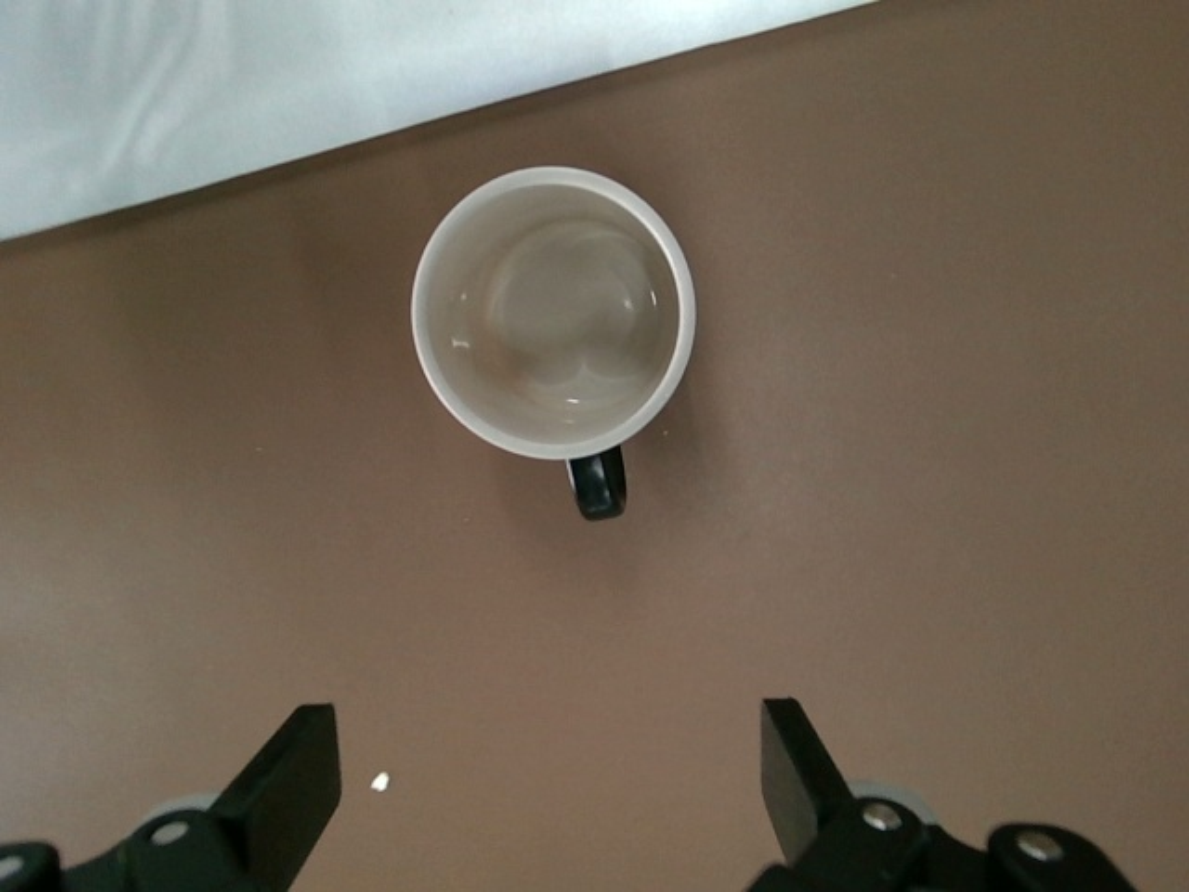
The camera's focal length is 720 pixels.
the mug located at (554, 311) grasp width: 10.1 centimetres
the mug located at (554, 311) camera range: 32.4 centimetres
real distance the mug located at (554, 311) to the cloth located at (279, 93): 15.6 centimetres
